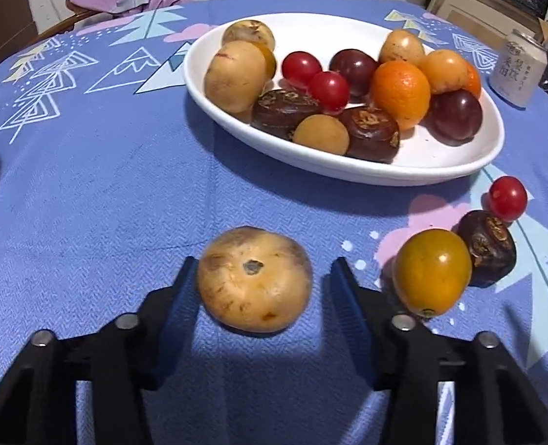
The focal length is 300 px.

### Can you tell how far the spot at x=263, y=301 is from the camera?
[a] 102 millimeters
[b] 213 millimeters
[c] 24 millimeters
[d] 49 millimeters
a

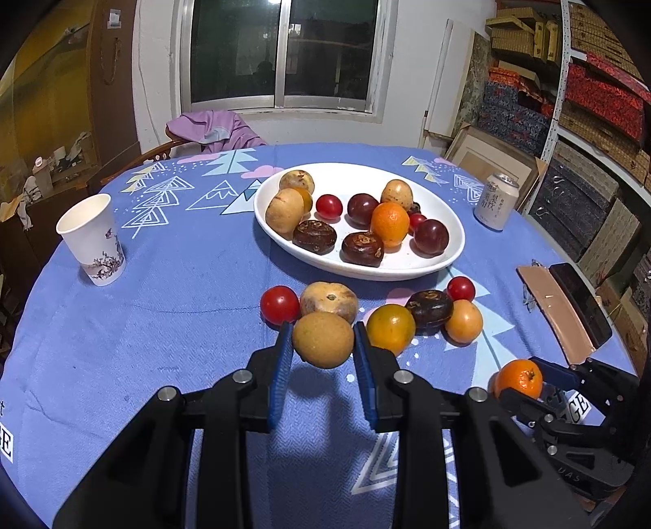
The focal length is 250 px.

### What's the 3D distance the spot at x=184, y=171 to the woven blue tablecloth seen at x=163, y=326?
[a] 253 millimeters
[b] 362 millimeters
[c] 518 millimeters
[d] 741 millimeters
b

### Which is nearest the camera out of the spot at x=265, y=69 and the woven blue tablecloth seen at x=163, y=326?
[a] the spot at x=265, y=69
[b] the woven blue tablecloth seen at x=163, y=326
b

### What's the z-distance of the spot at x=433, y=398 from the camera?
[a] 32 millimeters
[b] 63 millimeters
b

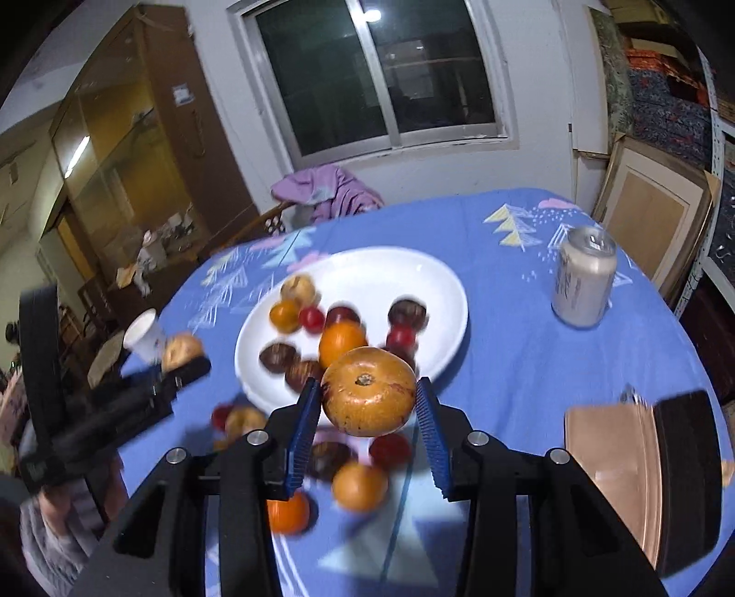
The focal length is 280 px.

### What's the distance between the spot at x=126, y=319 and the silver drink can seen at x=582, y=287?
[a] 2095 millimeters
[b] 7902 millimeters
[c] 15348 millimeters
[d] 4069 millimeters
a

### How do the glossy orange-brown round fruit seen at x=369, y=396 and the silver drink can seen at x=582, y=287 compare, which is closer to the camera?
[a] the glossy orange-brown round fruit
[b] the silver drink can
a

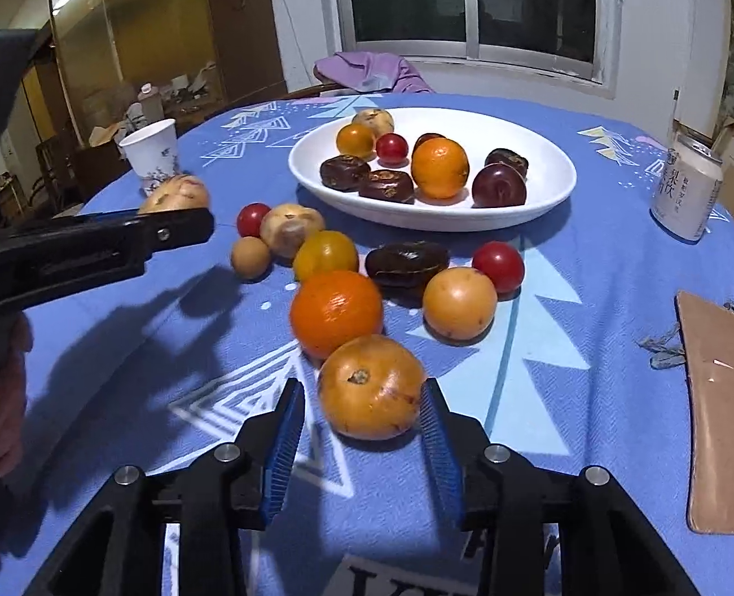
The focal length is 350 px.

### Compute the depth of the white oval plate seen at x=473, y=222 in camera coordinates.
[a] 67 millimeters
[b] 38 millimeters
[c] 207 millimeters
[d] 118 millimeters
c

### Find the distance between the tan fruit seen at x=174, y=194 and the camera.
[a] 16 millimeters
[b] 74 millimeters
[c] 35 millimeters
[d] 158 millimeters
d

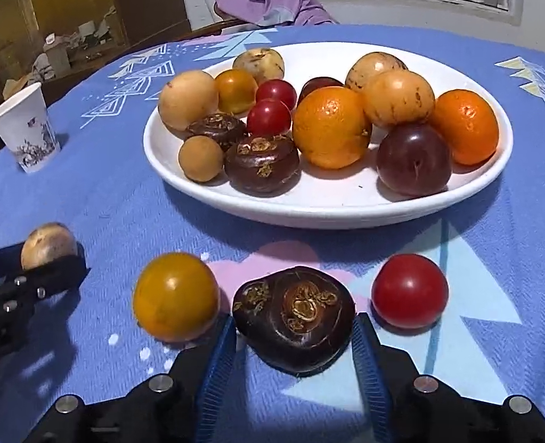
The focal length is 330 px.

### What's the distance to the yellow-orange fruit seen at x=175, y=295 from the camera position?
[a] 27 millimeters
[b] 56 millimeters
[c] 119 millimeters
c

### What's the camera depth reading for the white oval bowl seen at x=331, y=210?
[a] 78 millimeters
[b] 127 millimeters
b

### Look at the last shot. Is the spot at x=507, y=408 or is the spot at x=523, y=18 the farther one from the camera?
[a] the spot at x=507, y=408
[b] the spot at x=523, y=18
b

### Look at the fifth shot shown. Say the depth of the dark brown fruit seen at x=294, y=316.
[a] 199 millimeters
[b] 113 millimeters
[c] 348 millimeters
b

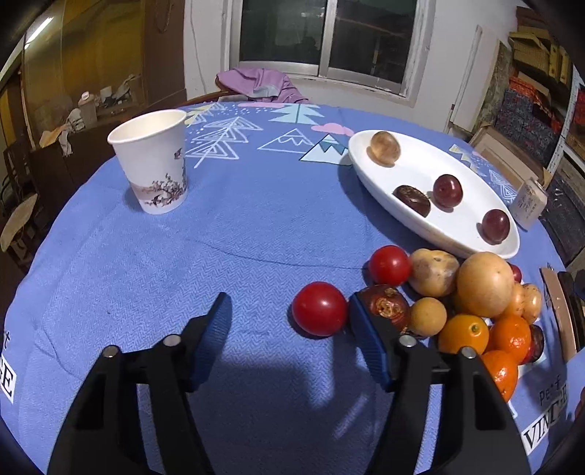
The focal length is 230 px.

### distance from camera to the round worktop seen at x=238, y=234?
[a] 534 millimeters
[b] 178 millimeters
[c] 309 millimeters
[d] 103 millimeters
b

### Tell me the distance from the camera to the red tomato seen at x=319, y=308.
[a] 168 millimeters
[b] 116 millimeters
b

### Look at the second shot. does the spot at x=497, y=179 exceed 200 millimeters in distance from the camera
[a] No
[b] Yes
b

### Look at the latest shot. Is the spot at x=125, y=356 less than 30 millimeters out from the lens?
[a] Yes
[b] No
b

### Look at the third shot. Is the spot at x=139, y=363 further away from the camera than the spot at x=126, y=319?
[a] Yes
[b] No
b

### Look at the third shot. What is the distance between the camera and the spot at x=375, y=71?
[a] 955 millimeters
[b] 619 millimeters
a

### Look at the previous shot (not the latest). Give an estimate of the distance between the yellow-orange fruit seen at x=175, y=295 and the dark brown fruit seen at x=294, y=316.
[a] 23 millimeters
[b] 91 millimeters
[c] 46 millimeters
c

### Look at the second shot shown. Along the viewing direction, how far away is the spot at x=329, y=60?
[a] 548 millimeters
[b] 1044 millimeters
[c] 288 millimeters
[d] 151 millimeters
b

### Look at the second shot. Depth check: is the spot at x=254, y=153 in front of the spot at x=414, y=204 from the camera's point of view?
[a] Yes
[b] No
b

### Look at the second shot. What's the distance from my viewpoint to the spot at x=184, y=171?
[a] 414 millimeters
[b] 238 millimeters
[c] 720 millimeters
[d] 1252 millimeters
a

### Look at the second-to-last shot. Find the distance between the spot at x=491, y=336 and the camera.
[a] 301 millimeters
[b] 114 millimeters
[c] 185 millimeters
b

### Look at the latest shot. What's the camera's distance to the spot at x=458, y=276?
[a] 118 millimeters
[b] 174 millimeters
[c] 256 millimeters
a

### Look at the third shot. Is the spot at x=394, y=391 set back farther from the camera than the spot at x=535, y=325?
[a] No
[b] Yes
a

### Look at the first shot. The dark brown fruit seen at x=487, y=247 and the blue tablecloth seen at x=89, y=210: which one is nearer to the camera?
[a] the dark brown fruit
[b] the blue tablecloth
a

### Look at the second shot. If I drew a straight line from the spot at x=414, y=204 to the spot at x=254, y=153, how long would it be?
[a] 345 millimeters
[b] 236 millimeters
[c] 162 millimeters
a

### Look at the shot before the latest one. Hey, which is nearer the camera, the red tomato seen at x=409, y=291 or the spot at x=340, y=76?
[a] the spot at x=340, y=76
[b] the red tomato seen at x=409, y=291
b

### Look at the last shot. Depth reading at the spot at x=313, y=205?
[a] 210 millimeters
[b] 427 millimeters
a

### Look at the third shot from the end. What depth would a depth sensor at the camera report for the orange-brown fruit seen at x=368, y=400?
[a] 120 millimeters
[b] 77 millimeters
a

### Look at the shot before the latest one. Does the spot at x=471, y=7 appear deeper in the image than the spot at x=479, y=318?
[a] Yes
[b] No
a

